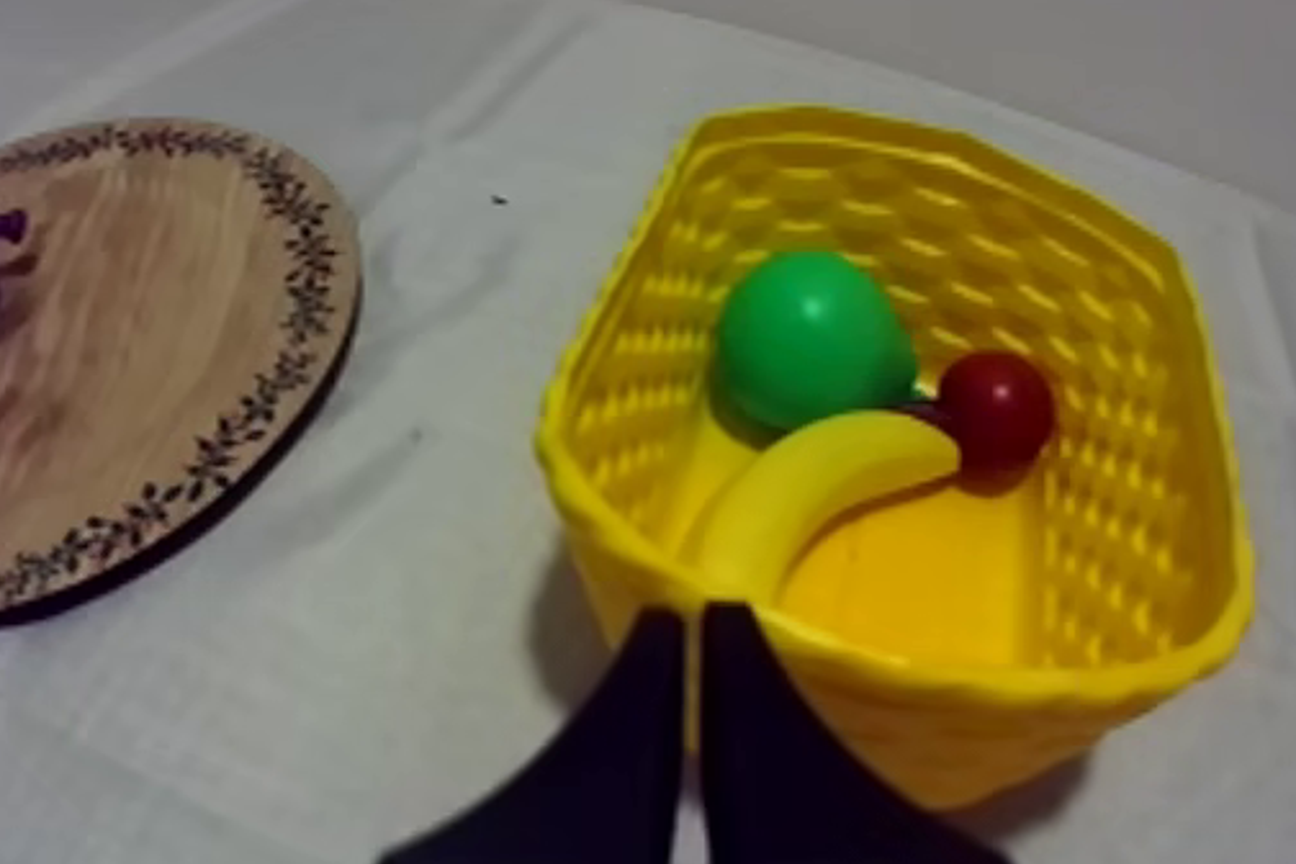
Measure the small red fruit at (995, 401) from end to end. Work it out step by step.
Physical span ≈ 4.5 cm
Opposite edges: (976, 353), (1022, 465)
Span in pixels = √((1022 - 976)² + (465 - 353)²) = 121 px
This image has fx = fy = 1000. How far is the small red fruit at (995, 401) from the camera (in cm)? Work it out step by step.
Distance from the camera = focal length × physical span / span in pixels = 1000 × 4.5 / 121 = 37.2 cm
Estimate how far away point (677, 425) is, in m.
0.34
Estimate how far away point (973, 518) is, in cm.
36.5
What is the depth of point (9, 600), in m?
0.26
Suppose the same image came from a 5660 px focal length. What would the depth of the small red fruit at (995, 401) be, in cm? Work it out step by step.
Distance from the camera = focal length × physical span / span in pixels = 5660 × 4.5 / 121 = 210.5 cm
